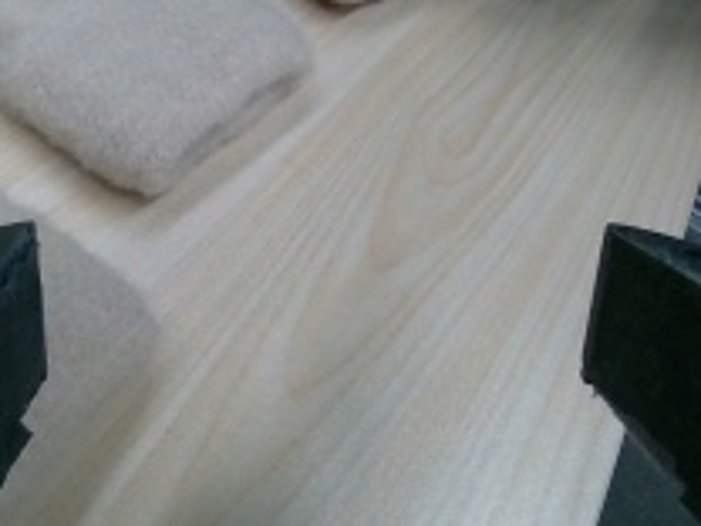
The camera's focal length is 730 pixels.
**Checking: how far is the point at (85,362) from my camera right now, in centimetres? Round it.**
13

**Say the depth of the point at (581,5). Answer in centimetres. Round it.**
29

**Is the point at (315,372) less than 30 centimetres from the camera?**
Yes

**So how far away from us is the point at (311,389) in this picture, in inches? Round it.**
6

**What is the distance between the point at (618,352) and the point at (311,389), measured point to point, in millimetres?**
75

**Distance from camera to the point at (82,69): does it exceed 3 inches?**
Yes

